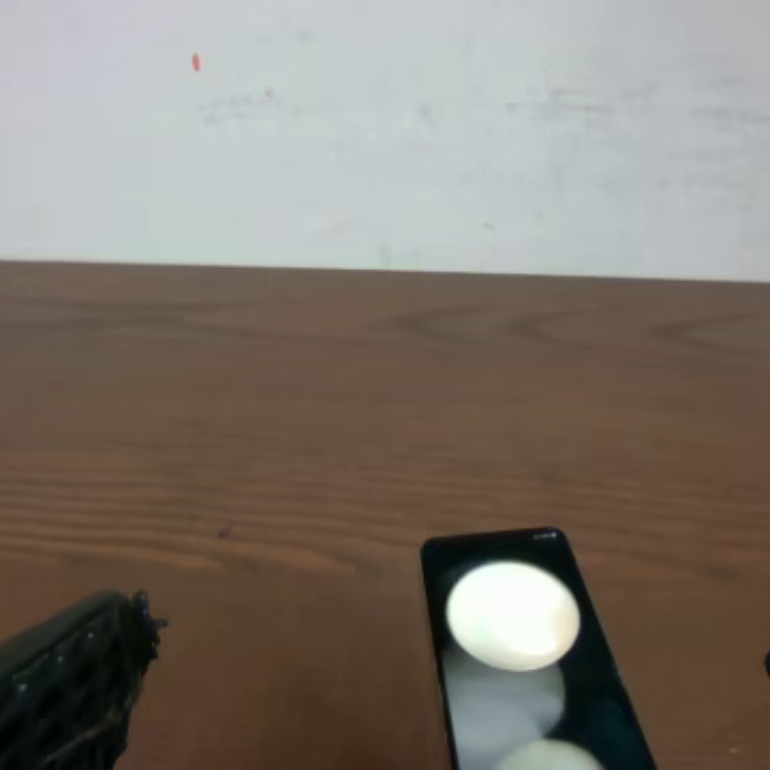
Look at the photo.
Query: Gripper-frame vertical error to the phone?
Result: down by 14.8 centimeters
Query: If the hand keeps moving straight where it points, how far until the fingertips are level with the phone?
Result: 11.3 centimeters
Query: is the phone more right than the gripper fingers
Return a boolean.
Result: true
